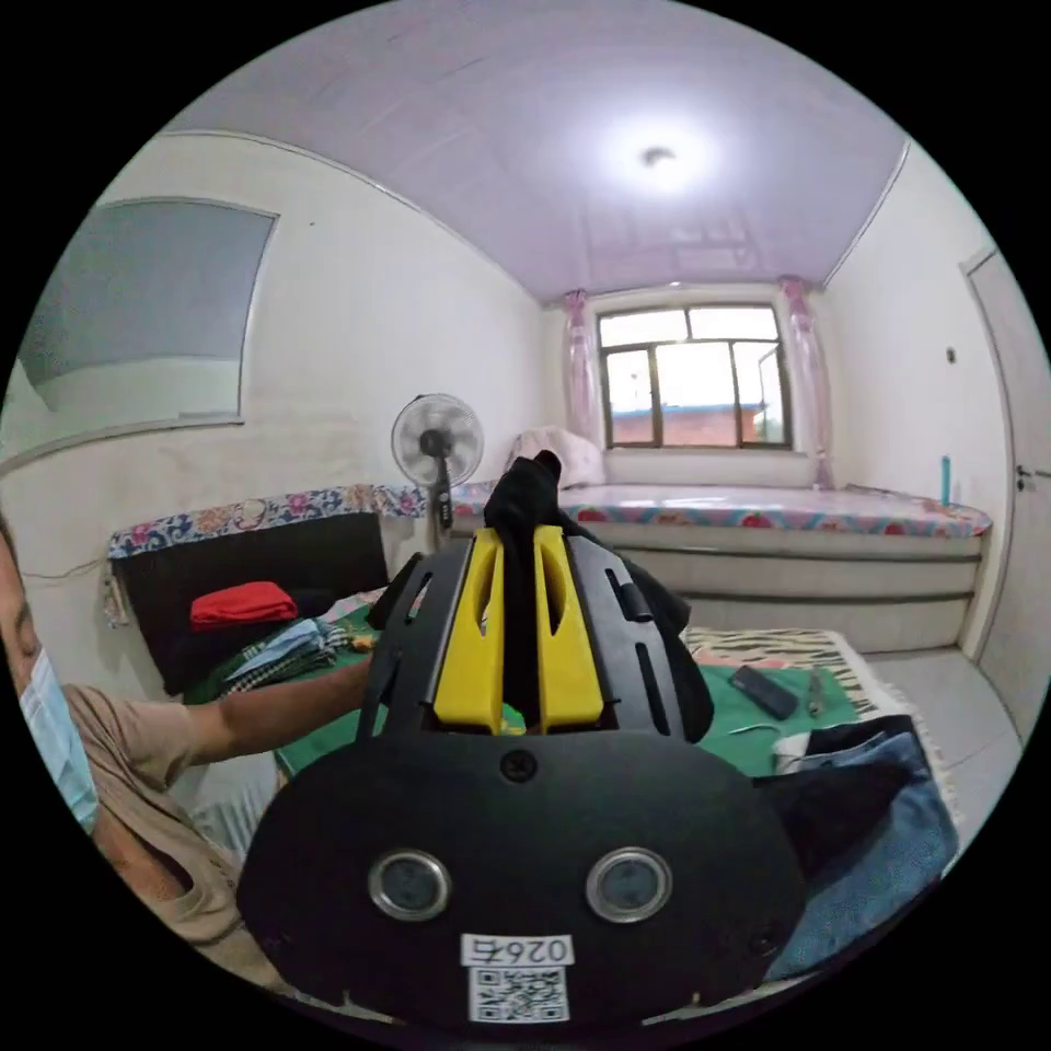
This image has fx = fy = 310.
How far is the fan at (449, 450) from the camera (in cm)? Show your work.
True size: about 43.8 cm
Edges: (409, 478), (480, 430)
Apparent size = sqrt((480 - 409)^2 + (478 - 430)^2) = 86 px
Depth = focal length * true size / apparent size = 310 * 43.8 / 86 = 157.9 cm
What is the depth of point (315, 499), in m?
1.281
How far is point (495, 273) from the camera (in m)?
2.675
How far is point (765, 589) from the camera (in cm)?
119.0
